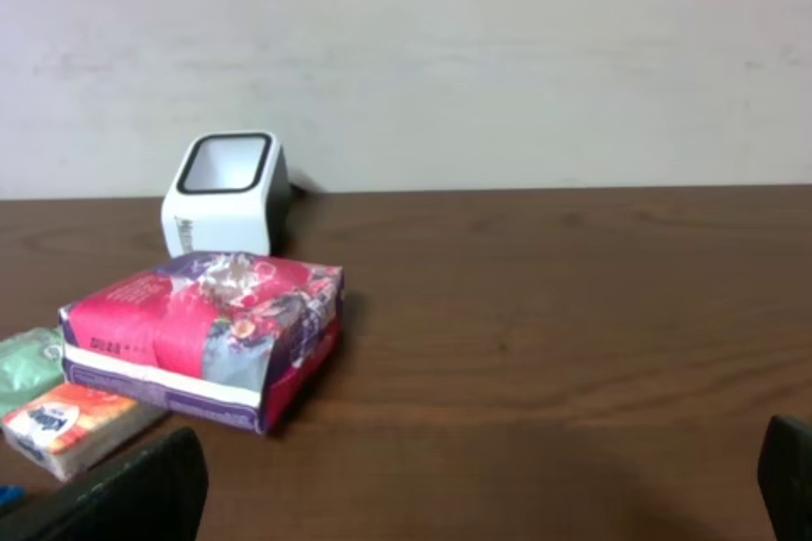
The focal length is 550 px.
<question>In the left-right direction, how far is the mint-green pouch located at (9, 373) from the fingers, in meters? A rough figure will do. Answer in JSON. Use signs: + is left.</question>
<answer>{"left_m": 0.28}</answer>
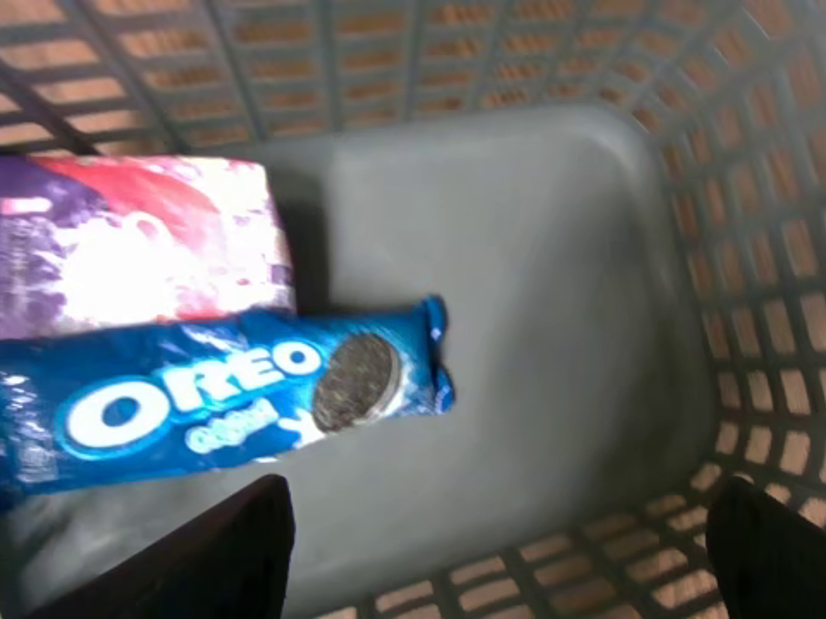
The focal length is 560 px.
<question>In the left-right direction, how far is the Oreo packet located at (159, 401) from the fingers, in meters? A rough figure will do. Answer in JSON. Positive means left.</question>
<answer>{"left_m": 0.12}</answer>
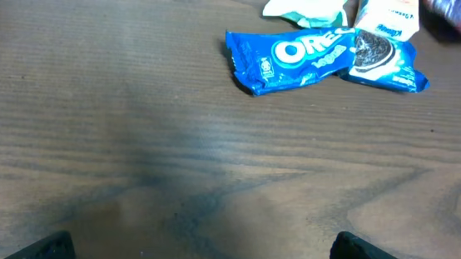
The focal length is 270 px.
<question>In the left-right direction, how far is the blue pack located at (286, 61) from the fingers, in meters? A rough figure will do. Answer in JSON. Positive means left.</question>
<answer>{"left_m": -0.07}</answer>
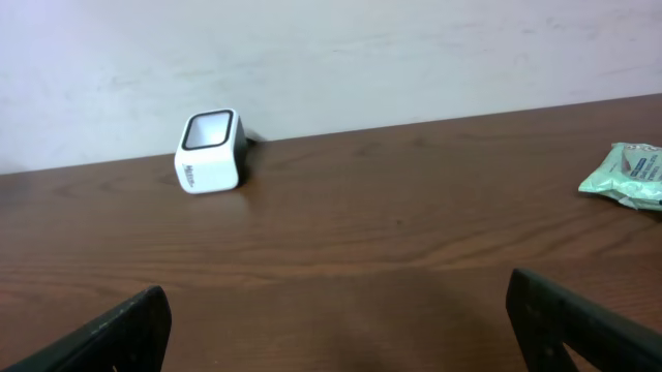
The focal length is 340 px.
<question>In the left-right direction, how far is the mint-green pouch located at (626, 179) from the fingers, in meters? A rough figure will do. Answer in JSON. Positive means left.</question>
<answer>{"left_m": -0.30}</answer>
